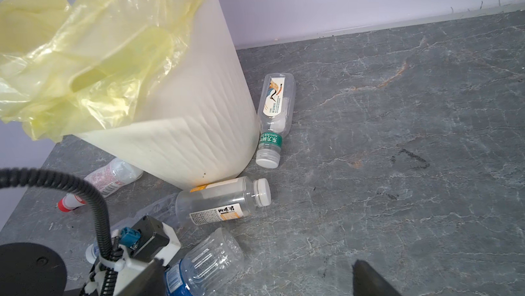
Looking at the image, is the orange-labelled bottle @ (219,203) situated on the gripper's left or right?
Looks like left.
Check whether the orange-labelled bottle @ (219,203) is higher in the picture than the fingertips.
Yes.
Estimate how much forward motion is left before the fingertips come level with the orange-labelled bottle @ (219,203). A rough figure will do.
Around 20 centimetres to go.
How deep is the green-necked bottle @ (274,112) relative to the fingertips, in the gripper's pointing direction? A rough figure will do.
30 centimetres from the fingertips.
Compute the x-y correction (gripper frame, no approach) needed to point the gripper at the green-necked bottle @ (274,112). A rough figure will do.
In the gripper frame, pointing the fingers straight at the green-necked bottle @ (274,112) calls for a shift of 3 centimetres to the right and 3 centimetres down.
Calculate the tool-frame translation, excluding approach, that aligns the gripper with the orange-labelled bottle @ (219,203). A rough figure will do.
You'd move 6 centimetres to the left and 13 centimetres down.
